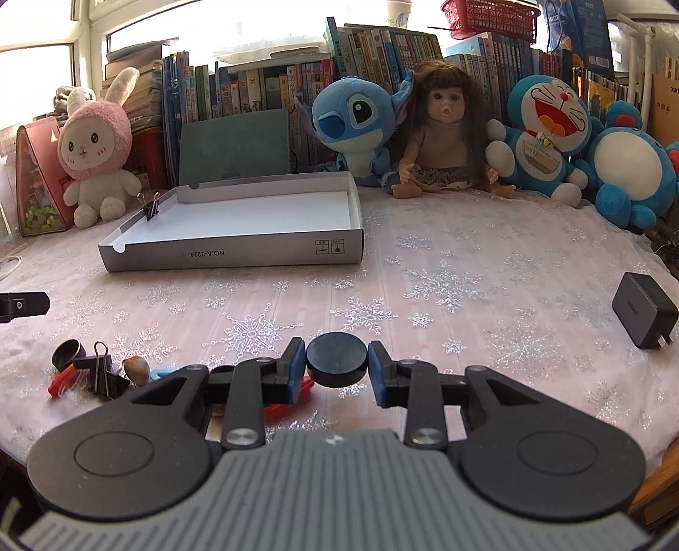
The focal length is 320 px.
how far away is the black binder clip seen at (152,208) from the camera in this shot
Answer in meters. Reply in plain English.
From the viewpoint of this photo, the black binder clip seen at (152,208) is 0.400 metres away.

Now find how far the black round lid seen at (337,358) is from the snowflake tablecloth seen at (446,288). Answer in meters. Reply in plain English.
The distance of the snowflake tablecloth seen at (446,288) from the black round lid seen at (337,358) is about 0.163 metres.

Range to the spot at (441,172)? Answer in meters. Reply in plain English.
From where the picture was taken, the spot at (441,172) is about 0.489 metres away.

